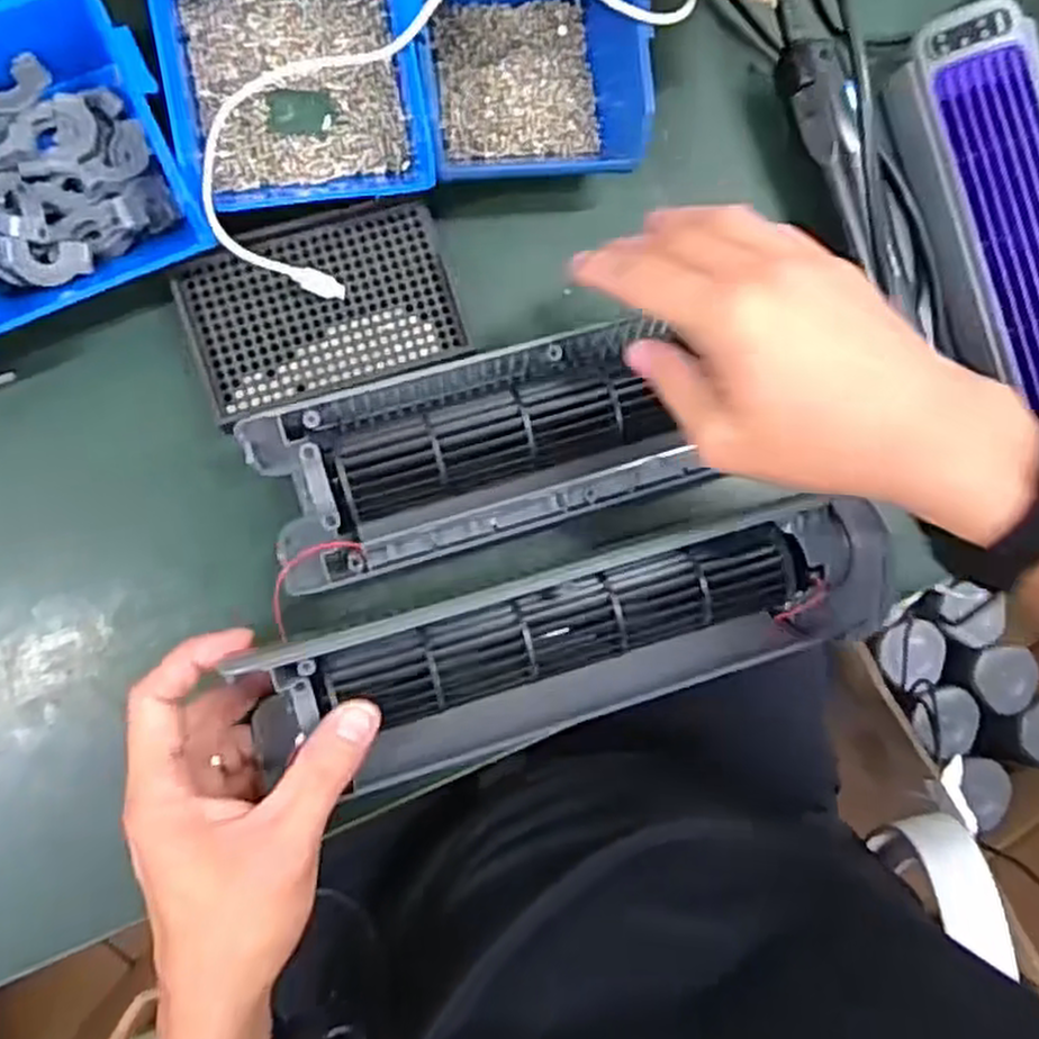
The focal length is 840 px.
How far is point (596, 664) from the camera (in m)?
0.373
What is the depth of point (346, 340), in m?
0.423
